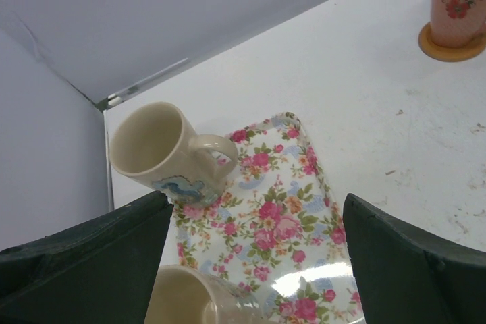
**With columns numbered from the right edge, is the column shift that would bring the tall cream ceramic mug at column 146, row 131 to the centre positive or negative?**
Negative.

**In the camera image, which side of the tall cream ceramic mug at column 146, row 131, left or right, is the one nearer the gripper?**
Right.

